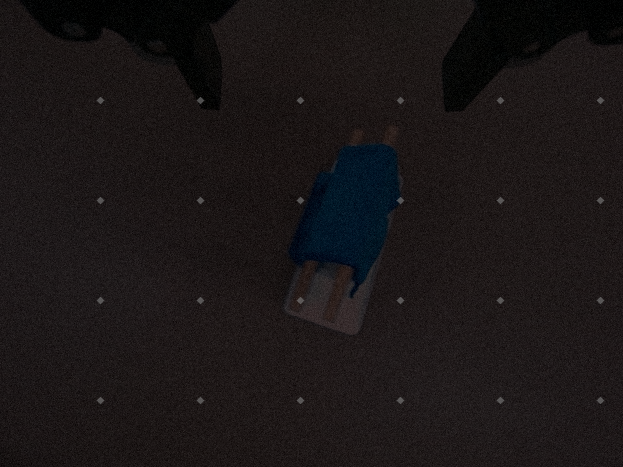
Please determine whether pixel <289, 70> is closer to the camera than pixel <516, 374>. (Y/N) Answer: N
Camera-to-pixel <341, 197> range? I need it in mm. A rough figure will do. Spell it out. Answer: Four hundred forty-one millimetres
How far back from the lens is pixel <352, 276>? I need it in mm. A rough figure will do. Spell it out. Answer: Four hundred twenty-two millimetres
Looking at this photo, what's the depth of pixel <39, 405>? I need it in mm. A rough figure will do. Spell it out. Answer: Five hundred thirty-one millimetres
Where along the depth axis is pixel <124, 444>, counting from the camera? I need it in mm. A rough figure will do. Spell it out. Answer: Five hundred six millimetres
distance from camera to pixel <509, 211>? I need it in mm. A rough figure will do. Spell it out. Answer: Five hundred thirty-eight millimetres
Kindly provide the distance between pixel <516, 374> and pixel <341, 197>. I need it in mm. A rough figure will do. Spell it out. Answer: Three hundred twenty-three millimetres
